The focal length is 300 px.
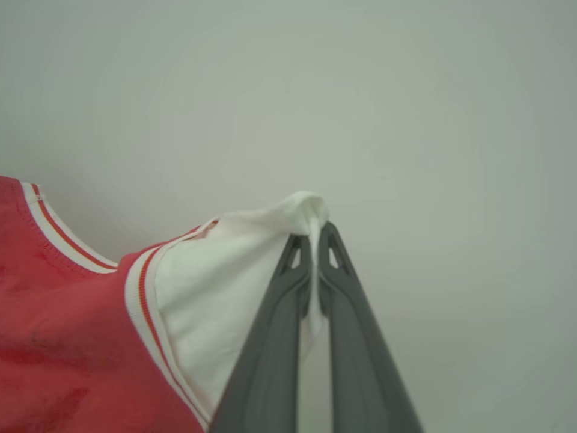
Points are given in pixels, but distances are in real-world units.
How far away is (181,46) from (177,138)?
8.3 centimetres

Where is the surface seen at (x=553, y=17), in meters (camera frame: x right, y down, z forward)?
(0.213, -0.161, 0.206)

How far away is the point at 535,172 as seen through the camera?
0.24m

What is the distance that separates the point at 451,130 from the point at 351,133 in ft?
0.28

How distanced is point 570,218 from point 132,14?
0.44 meters

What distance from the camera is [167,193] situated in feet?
1.05

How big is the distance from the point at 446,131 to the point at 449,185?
0.05 meters

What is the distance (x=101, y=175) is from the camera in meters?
0.33

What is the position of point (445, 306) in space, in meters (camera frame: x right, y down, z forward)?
(0.164, 0.094, 0.292)

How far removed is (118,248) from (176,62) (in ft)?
0.72

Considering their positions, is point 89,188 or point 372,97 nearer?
point 372,97

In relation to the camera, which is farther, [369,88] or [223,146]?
[223,146]

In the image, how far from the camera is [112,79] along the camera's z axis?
0.967ft

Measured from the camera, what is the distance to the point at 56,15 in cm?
28.7

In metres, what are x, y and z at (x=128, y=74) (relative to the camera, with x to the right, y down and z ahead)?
(-0.155, -0.137, 0.289)

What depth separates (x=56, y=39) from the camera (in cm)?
29.5

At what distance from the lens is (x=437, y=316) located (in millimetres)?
297

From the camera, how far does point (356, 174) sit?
27.1 cm

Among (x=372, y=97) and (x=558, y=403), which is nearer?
(x=372, y=97)

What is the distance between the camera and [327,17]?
24.2cm

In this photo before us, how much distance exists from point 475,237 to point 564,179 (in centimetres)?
8.9
